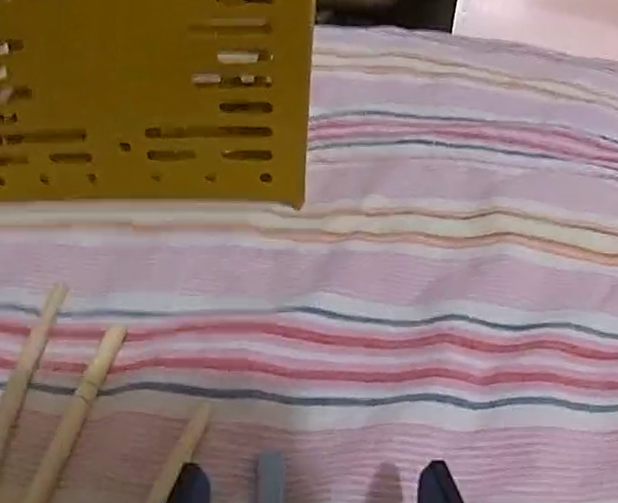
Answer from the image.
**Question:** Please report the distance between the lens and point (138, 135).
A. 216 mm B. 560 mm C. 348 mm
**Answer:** A. 216 mm

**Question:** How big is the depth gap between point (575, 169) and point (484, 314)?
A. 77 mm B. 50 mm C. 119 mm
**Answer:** A. 77 mm

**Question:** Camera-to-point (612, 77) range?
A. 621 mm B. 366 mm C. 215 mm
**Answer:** B. 366 mm

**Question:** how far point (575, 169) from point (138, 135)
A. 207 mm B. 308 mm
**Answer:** A. 207 mm

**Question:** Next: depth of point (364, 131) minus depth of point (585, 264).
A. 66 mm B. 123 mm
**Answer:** A. 66 mm

